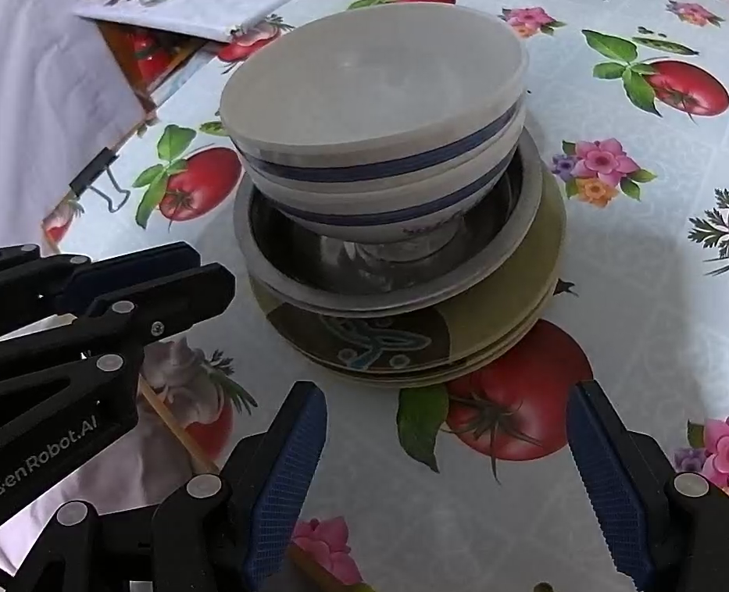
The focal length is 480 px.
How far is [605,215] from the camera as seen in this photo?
0.736 feet

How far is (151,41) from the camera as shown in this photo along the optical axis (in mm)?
862

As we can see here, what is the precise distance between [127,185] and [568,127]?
1.055ft

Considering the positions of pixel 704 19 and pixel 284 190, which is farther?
pixel 704 19

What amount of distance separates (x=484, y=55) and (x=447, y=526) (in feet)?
0.589

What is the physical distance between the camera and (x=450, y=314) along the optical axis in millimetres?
182

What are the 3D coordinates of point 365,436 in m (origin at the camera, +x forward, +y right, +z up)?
(0.201, -0.001, -0.060)

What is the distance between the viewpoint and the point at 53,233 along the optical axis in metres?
0.340

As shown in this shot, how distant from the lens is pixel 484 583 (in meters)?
0.158

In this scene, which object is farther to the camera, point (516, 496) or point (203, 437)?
point (203, 437)

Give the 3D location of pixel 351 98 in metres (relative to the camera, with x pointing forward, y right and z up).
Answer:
(0.179, -0.007, 0.078)

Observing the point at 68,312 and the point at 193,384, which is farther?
the point at 193,384

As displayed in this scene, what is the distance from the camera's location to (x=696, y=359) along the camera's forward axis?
0.176 meters

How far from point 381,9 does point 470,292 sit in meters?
0.128

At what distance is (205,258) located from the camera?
0.277 m

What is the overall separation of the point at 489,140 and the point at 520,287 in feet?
0.226

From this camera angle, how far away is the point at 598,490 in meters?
0.088

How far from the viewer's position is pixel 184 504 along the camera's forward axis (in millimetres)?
78

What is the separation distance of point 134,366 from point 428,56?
0.497 feet

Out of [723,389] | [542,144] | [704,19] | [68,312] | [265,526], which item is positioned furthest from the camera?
[704,19]

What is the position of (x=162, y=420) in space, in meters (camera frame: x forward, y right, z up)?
(0.228, -0.106, -0.064)

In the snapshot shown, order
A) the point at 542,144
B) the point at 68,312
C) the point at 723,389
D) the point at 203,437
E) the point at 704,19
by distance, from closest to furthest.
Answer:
the point at 68,312 → the point at 723,389 → the point at 203,437 → the point at 542,144 → the point at 704,19

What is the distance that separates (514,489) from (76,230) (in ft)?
1.156
